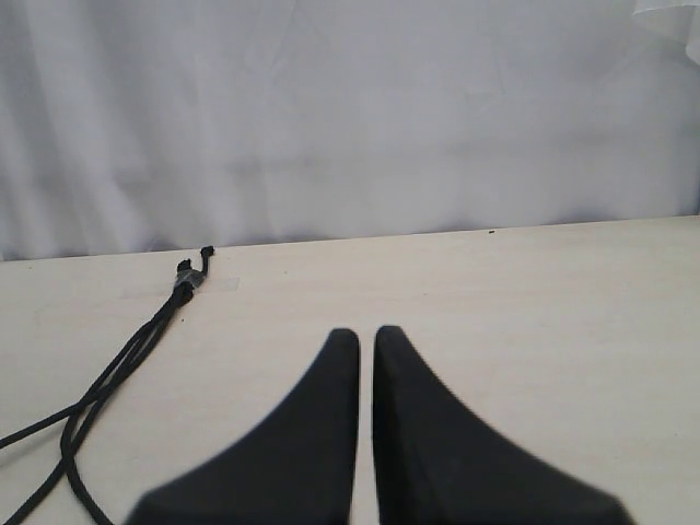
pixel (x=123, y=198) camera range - 0.752 meters
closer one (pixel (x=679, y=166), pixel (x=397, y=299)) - Pixel (x=397, y=299)
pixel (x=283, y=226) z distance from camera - 0.761 meters
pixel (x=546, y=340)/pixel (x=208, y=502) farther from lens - Pixel (x=546, y=340)
